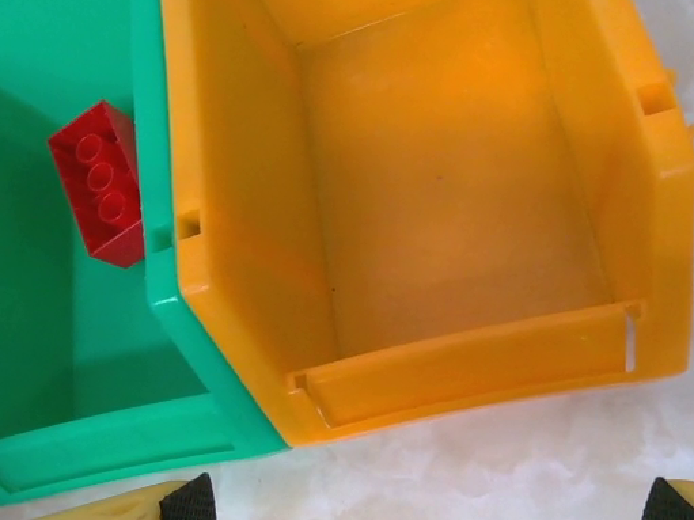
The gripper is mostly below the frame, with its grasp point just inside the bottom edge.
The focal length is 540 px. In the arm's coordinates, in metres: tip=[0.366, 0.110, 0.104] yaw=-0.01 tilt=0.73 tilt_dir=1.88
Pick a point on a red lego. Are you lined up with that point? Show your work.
Red lego: at (102, 183)
Spot straight below the gripper: (498, 472)
Offset right in the picture ≈ -0.159 m
Offset up in the picture ≈ 0.115 m
Picture right, in the arm's axes = (cos(yaw), sin(yaw)) = (cos(-0.01), sin(-0.01)) = (1.000, -0.010)
Picture up, in the arm's axes = (-sin(yaw), cos(yaw)) = (0.010, 1.000)
Move = offset right × picture right + offset up × picture up = -0.159 × (1.000, -0.010) + 0.115 × (0.010, 1.000) = (-0.158, 0.117) m
Goal = tip + move = (0.366, 0.110) + (-0.158, 0.117) = (0.208, 0.227) m
Length of the move = √((-0.158)² + 0.117²) = 0.197 m
Lined up (within 0.02 m)? 0.197 ≥ 0.02, so no
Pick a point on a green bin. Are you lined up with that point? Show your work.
Green bin: at (71, 368)
Spot straight below the gripper: (498, 472)
Offset right in the picture ≈ -0.180 m
Offset up in the picture ≈ 0.040 m
Picture right, in the arm's axes = (cos(yaw), sin(yaw)) = (cos(-0.01), sin(-0.01)) = (1.000, -0.010)
Picture up, in the arm's axes = (-sin(yaw), cos(yaw)) = (0.010, 1.000)
Move = offset right × picture right + offset up × picture up = -0.180 × (1.000, -0.010) + 0.040 × (0.010, 1.000) = (-0.180, 0.042) m
Goal = tip + move = (0.366, 0.110) + (-0.180, 0.042) = (0.186, 0.152) m
Length of the move = √((-0.180)² + 0.042²) = 0.185 m
Lined up (within 0.02 m)? 0.185 ≥ 0.02, so no
